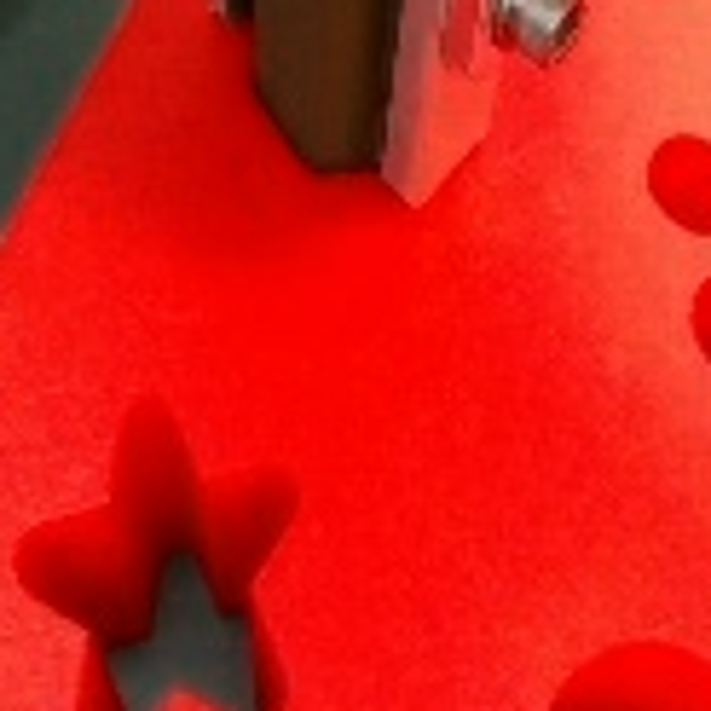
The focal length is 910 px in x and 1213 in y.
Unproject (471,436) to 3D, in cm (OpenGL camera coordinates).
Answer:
(1.6, -0.8, -13.1)

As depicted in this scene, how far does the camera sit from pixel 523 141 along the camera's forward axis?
15.0 centimetres

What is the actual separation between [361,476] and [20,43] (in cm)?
13.8

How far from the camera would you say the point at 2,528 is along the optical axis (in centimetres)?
12.0

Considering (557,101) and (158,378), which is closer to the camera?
(158,378)

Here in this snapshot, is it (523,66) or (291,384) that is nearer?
(291,384)

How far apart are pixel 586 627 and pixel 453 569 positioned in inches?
0.69

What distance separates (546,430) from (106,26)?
0.14m

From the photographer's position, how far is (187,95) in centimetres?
15.1

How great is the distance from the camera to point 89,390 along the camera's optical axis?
0.422 ft

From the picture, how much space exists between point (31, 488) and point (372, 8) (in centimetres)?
6.9

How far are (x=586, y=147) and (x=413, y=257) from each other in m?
0.03

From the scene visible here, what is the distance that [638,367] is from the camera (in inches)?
5.37

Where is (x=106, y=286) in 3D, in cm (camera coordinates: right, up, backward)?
(-3.8, 0.8, -13.5)

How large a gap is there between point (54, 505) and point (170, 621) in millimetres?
28

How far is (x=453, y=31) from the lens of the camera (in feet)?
0.40

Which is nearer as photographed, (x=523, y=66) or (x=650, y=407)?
(x=650, y=407)

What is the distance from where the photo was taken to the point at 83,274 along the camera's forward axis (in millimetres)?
136

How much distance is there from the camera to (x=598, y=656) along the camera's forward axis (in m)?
0.12

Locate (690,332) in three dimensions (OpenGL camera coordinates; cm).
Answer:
(5.0, 0.3, -14.0)

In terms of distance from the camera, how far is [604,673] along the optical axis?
0.13 metres
